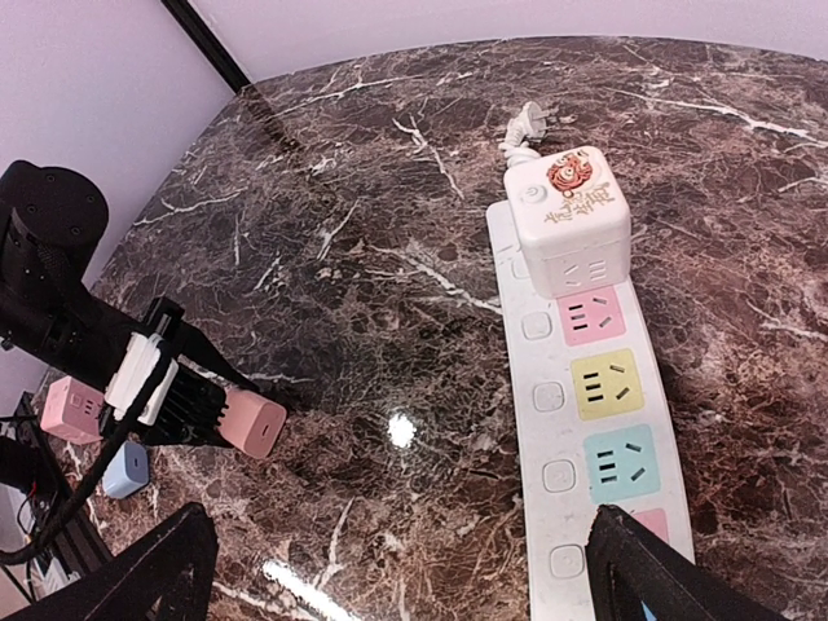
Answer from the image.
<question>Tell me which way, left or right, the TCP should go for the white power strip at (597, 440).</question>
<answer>right</answer>
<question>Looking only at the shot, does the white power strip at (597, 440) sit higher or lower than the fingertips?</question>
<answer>higher</answer>
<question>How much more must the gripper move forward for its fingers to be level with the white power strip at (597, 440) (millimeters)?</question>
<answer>about 87 mm</answer>
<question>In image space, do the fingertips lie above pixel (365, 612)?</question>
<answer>yes</answer>
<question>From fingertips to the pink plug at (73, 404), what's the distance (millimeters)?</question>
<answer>about 444 mm</answer>
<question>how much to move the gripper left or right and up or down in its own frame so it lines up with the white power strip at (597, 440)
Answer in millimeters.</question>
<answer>right by 93 mm, then down by 53 mm</answer>
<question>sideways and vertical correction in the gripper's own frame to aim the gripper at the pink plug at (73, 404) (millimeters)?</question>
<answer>left by 346 mm, then down by 159 mm</answer>
